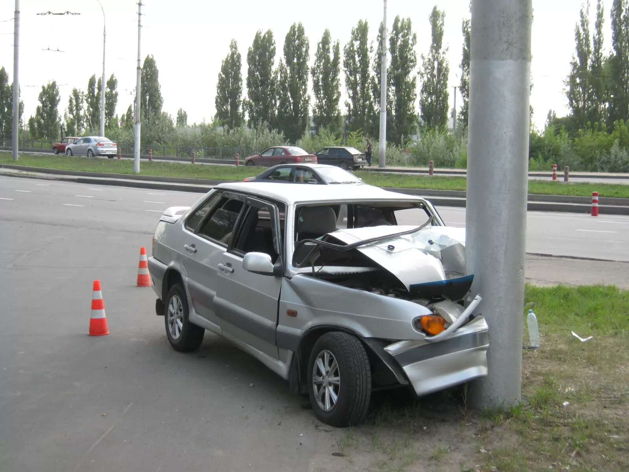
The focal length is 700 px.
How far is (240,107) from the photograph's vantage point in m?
65.1

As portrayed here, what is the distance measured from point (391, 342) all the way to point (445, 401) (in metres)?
1.01

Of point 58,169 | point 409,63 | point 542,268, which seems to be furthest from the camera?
point 409,63

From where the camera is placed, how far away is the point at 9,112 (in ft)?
246

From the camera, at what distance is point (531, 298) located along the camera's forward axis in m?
8.16

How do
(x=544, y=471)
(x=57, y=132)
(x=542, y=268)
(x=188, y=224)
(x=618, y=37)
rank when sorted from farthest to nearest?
(x=57, y=132) → (x=618, y=37) → (x=542, y=268) → (x=188, y=224) → (x=544, y=471)

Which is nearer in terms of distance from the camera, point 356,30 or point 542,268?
point 542,268

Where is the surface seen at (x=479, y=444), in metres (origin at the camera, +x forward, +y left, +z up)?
(4.35, -1.02, -1.29)

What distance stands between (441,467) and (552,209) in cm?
1906

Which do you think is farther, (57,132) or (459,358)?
(57,132)

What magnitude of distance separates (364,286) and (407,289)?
0.43 meters

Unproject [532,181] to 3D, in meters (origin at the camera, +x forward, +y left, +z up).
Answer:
(28.02, -8.72, 2.18)

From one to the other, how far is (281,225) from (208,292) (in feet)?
2.80

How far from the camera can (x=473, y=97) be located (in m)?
4.95

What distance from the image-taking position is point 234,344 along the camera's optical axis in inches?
227

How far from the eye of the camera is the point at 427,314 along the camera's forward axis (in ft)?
14.3

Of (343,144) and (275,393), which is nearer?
(275,393)

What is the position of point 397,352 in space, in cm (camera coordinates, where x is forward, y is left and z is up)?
(434, -52, -72)

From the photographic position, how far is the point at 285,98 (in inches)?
2447

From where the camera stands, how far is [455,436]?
4.50 metres

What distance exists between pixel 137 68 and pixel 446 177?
1656 cm

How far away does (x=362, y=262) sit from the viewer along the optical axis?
4992 millimetres

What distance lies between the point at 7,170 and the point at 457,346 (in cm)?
3563
